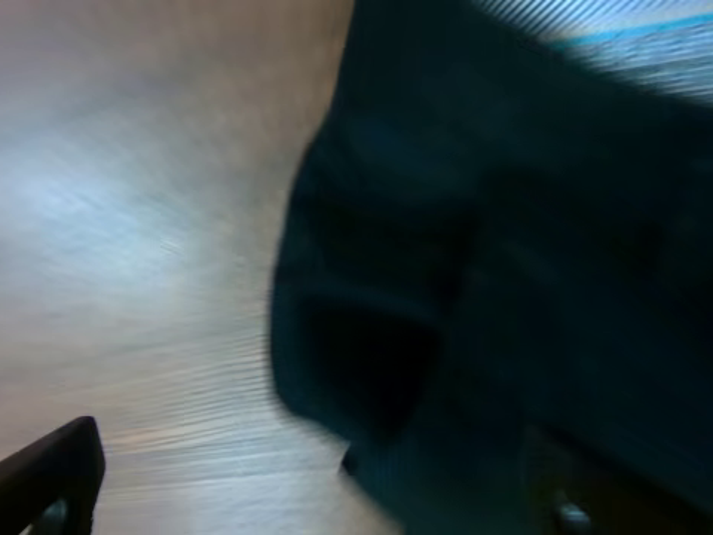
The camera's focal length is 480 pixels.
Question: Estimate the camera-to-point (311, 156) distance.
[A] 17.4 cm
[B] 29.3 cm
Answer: [A] 17.4 cm

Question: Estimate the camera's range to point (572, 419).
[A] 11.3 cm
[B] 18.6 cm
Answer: [B] 18.6 cm

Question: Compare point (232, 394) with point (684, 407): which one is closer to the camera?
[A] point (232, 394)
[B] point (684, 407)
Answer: [B] point (684, 407)

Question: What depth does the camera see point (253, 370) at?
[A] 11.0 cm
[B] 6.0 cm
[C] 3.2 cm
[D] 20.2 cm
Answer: [D] 20.2 cm

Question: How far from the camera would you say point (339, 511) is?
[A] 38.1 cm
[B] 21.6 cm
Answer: [B] 21.6 cm

